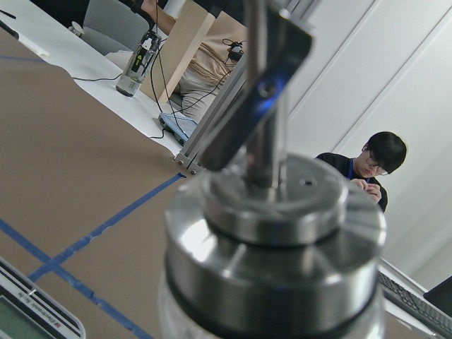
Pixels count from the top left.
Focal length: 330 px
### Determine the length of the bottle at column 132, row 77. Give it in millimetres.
241 mm

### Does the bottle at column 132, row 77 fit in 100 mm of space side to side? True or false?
True

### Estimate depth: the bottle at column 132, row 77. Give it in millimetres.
1149 mm

